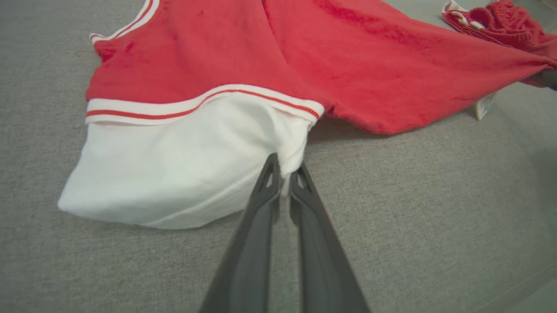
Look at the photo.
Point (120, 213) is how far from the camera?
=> 10.3 centimeters
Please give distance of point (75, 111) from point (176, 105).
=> 6.8 centimeters
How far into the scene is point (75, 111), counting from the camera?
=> 13.8 centimeters
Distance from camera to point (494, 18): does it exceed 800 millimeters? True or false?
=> false
